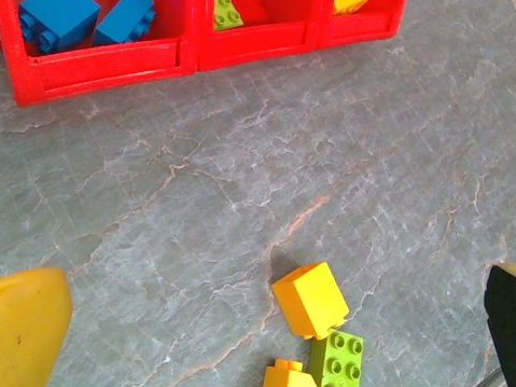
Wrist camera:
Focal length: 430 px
Prompt: To put the blue lego at [57, 16] where the green lego at [337, 355] is, should it go right or left in the photo?
Options: left | right
Response: right

Prompt: Which direction on screen, down or up, brings the green lego at [337, 355] to the blue lego at [57, 16]?
Options: down | up
Response: up

